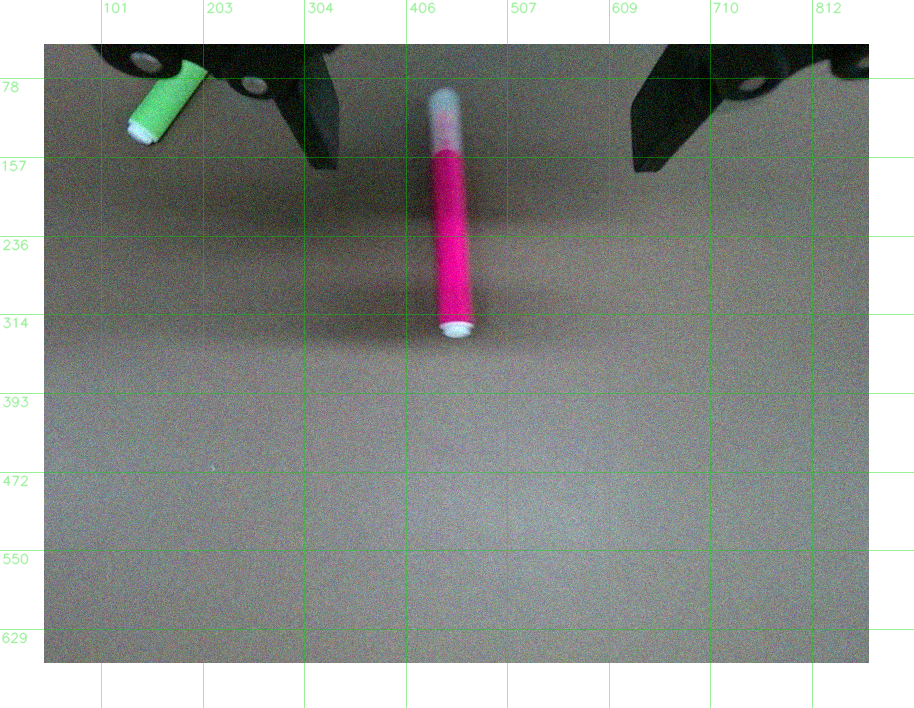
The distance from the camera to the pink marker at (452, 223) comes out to 23.7 centimetres.
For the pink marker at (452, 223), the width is 1.5 centimetres.
